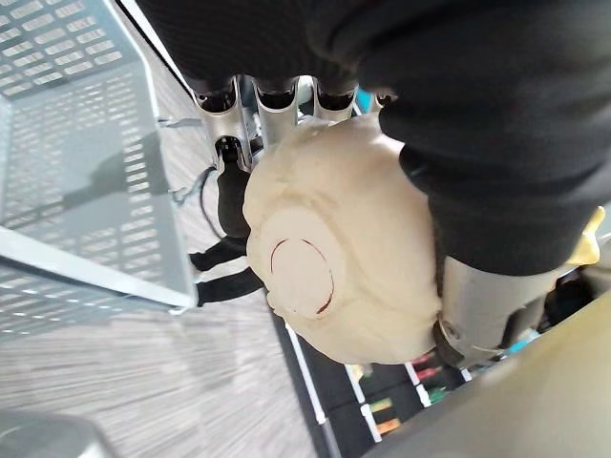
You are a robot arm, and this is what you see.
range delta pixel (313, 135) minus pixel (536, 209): 4.3 centimetres.
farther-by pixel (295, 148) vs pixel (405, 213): 2.2 centimetres.
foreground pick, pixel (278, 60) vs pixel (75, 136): Pixel (278, 60).
